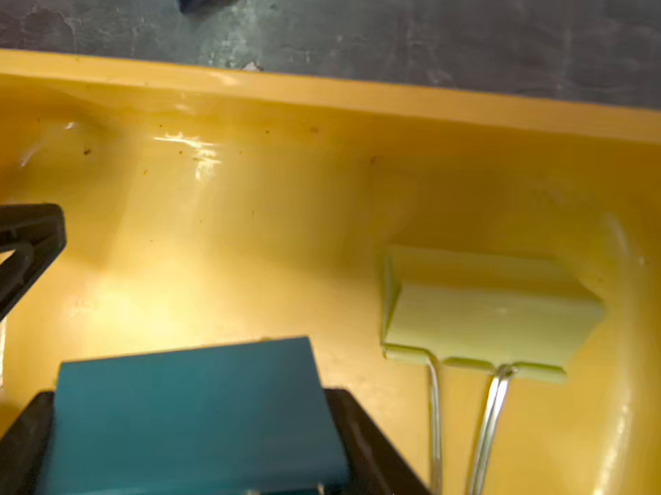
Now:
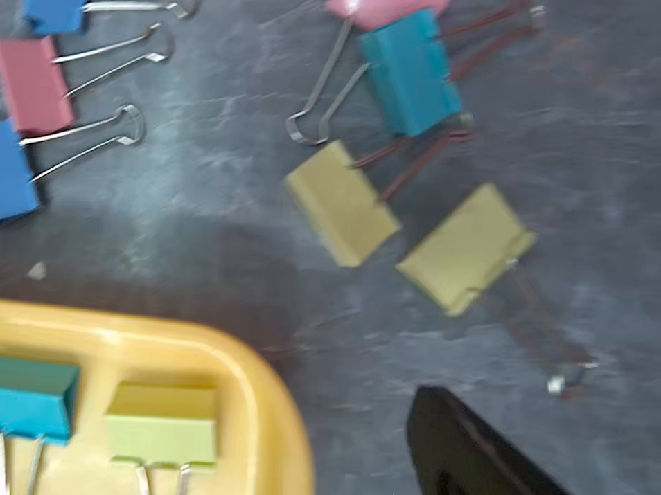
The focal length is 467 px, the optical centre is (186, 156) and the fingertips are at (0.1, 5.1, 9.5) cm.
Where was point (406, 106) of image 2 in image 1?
out of view
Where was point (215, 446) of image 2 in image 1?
[581, 343]
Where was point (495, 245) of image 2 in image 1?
out of view
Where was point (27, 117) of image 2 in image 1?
out of view
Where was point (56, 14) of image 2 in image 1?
out of view
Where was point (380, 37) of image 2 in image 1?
out of view
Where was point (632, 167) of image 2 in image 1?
out of view
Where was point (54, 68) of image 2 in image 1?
out of view
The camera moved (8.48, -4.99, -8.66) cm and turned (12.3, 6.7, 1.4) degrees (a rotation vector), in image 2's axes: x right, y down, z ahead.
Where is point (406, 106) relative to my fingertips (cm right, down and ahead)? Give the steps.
Same point in image 1: out of view, so can't triangulate
Depth by eye ≈ 22.7 cm
Right of the camera = (x - centre x) * depth / focal length = (406 - 186) * 22.7 / 467 = 10.7 cm
Down from the camera = (y - centre y) * depth / focal length = (106 - 156) * 22.7 / 467 = -2.4 cm
Offset = (right, down, depth) - fingertips = (10.7, -2.4, 22.7) - (0.1, 5.1, 9.5) = (10.6, -7.5, 13.2) cm
Between the fingers? no
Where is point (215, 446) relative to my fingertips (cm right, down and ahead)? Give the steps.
Same point in image 1: (581, 343)
Lens distortion: small
Without the rotation = (581, 343) rotated by (-12.3, -6.7, -1.4) degrees = (537, 438)
Parallax in x = 537 - 215 = 322 px
Pixels from centre = 537 - 186 = 351 px
Depth = (focal length * move right - pixels from centre * move ahead) / parallax = (467 * 8.48 - 351 * (-8.66)) / 322 = (3960.16 - (-3039.66)) / 322 = 6999.82 / 322 = 21.7 cm
Right of the camera ≈ 1.3 cm
Down from the camera ≈ 12.6 cm
Offset = (right, down, depth) - fingertips = (1.3, 12.6, 21.7) - (0.1, 5.1, 9.5) = (1.2, 7.5, 12.2) cm
Between the fingers? no
